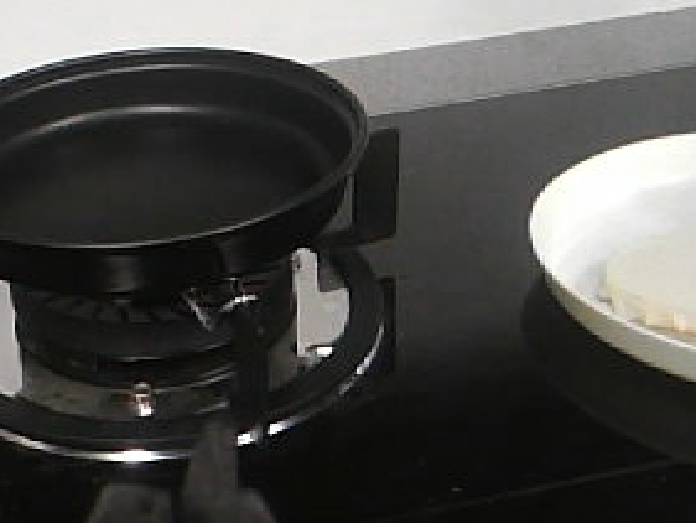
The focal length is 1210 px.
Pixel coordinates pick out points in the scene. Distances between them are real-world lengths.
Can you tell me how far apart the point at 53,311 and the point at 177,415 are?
5.9cm

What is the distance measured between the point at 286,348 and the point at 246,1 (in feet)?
1.096

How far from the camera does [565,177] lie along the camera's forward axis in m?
0.540

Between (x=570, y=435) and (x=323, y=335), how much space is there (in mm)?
97

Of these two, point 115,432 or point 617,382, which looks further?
point 617,382

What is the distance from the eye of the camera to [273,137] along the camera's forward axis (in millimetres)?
476

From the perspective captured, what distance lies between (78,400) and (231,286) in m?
0.073

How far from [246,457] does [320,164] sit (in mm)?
112

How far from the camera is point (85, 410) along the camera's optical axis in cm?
41.2

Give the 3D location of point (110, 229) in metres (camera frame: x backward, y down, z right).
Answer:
(-0.429, -0.012, -0.085)

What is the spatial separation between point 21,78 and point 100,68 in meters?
0.034

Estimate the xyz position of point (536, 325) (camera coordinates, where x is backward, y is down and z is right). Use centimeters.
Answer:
(-48.4, 2.5, 7.2)

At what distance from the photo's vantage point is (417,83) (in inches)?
28.50

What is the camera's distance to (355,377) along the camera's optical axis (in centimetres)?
44.3

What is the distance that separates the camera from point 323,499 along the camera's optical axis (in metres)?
0.392

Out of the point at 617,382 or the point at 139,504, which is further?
the point at 617,382

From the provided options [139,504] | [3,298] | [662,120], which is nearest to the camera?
[139,504]

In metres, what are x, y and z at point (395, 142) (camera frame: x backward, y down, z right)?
(-0.493, -0.047, 0.018)

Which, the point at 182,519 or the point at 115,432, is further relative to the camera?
the point at 115,432

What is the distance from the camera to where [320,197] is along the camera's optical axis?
394mm

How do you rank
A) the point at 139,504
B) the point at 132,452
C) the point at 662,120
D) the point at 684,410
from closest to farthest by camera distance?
the point at 139,504 → the point at 132,452 → the point at 684,410 → the point at 662,120

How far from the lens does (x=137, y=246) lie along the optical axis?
0.360 meters

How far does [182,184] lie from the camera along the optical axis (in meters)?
0.461
